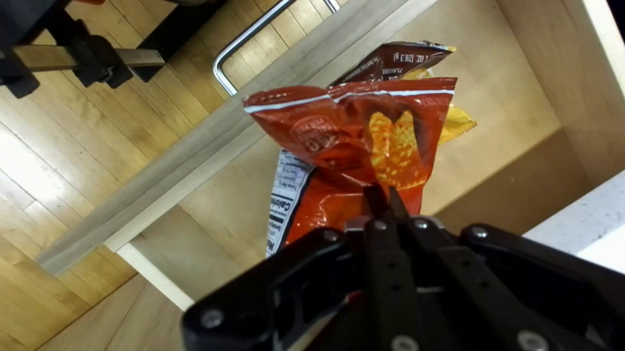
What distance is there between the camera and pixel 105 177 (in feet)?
3.347

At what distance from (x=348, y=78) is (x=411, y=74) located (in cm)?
5.7

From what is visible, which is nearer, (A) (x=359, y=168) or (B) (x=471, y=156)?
(A) (x=359, y=168)

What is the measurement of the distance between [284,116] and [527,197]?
1.038 ft

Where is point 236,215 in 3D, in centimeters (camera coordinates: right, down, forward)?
(-7.9, 4.0, 36.2)

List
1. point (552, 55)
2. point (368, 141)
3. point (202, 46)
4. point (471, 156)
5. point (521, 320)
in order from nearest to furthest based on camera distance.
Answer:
point (521, 320), point (368, 141), point (552, 55), point (471, 156), point (202, 46)

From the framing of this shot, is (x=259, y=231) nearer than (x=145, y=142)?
Yes

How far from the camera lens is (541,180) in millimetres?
358

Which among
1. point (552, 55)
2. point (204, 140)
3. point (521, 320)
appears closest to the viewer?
point (521, 320)

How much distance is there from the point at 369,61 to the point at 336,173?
13.8 cm

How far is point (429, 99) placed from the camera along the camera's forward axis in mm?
158

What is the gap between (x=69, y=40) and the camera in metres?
0.259

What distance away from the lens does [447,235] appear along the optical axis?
4.99 inches

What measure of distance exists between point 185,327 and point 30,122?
1151 mm

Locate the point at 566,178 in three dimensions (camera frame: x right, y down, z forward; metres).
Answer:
(0.250, 0.003, 0.357)

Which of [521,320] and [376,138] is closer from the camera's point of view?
[521,320]

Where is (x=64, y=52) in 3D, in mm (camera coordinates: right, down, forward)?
(-174, -85, 249)

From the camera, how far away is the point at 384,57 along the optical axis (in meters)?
0.268

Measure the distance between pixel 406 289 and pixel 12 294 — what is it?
1.476 meters

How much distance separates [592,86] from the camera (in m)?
0.264

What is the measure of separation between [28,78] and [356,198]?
0.197 meters

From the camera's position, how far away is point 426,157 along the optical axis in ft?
0.526

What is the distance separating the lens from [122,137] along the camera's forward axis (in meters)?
0.983
